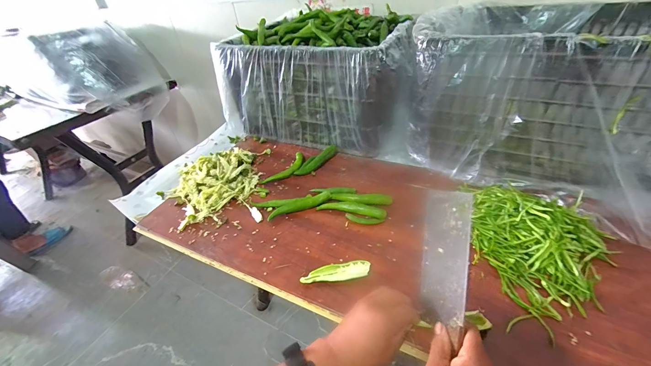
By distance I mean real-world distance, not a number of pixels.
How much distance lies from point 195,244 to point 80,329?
1122 mm

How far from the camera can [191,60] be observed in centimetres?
123.4

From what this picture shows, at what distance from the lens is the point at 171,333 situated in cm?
115.5

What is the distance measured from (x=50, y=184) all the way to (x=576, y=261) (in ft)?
8.00

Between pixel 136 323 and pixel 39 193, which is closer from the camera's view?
pixel 136 323

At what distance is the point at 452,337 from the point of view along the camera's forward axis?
31.0cm

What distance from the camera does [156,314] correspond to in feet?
3.90

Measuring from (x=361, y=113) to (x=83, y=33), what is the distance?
119.3cm

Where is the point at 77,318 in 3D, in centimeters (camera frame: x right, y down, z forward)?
(-107.7, 58.9, 118.7)

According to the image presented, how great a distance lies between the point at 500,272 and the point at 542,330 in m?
0.08

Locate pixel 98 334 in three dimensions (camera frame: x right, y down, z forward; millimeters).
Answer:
(-917, 614, 1106)

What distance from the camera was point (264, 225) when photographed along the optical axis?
55.0 centimetres

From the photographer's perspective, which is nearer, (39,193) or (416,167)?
(416,167)

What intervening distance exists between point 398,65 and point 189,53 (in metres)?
1.05

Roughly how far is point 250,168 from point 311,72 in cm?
27.4

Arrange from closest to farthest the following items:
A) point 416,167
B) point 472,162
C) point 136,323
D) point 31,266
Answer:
point 472,162
point 416,167
point 136,323
point 31,266

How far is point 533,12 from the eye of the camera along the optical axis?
0.63 m

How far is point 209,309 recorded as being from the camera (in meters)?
1.21

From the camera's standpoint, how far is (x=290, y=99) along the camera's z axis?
700mm

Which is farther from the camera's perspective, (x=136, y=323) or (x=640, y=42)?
(x=136, y=323)

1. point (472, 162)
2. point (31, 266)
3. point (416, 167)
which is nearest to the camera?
point (472, 162)

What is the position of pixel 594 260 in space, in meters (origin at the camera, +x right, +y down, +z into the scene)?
(0.412, 0.119, 0.420)

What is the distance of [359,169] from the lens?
66.4 cm
